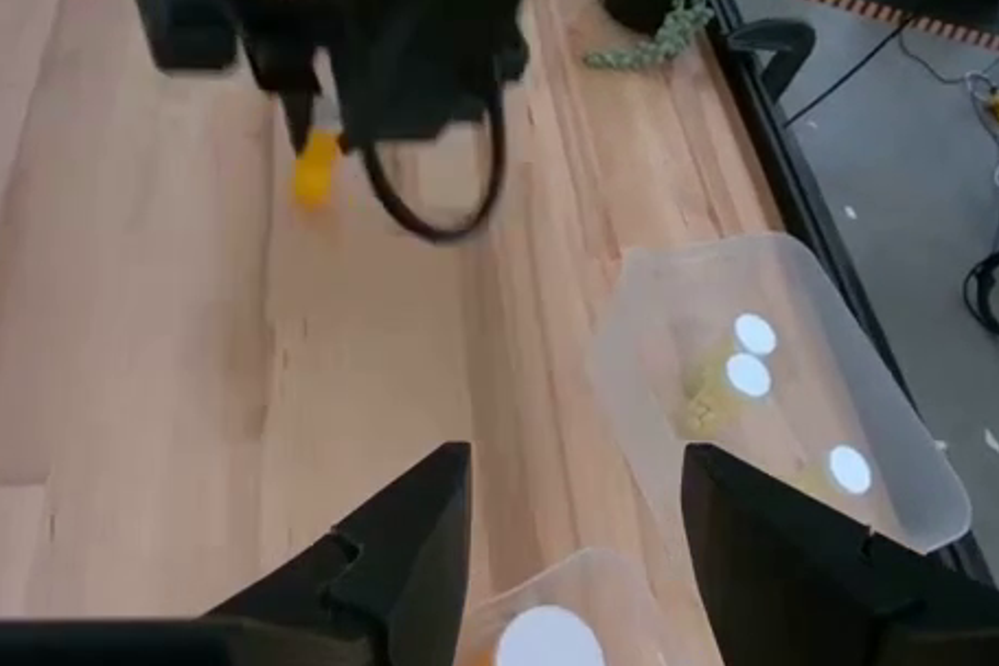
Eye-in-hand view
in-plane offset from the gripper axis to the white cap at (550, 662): right by 0.1 centimeters; down by 15.5 centimeters
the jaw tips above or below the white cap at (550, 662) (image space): above
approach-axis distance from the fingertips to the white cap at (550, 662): 12.0 centimeters
